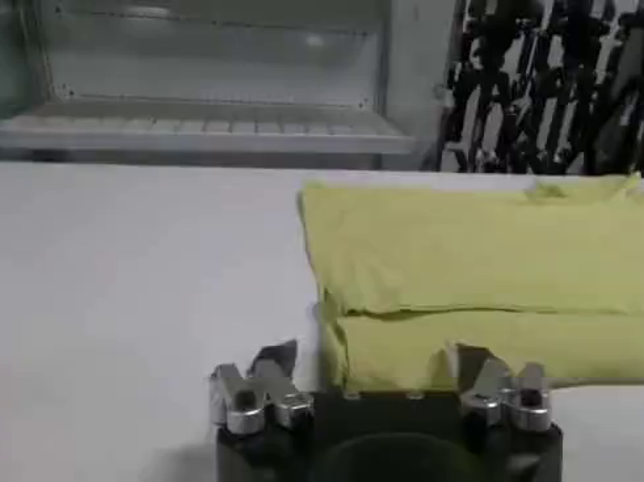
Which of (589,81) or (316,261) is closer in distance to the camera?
(316,261)

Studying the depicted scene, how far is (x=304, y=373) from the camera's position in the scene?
0.754 feet

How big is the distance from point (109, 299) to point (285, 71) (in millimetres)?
1114

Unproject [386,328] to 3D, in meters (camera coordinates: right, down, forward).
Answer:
(0.040, 0.054, 0.267)

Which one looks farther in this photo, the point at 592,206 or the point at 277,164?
the point at 277,164

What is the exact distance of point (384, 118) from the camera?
48.01 inches

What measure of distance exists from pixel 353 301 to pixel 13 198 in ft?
1.116

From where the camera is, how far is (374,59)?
1274 millimetres

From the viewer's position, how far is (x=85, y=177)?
0.473 m

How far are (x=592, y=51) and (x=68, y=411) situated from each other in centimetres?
141.1

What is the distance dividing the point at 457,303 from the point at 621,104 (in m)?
1.417

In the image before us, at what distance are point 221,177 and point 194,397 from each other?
12.55 inches

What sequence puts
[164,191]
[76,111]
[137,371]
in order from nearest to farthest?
1. [137,371]
2. [164,191]
3. [76,111]

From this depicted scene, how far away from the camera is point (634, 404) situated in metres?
0.219

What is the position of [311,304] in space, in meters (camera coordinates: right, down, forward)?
(-0.006, 0.042, 0.286)

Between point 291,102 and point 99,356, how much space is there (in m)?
1.169

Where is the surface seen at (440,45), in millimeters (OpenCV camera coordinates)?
(246, -407, 887)

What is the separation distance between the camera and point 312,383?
8.86 inches

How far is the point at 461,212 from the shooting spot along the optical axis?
433mm

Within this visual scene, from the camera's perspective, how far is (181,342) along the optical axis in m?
0.247

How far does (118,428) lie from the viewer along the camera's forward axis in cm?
19.4

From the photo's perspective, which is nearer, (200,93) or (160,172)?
(160,172)

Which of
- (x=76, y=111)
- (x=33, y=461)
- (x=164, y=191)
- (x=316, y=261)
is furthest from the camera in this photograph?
(x=76, y=111)
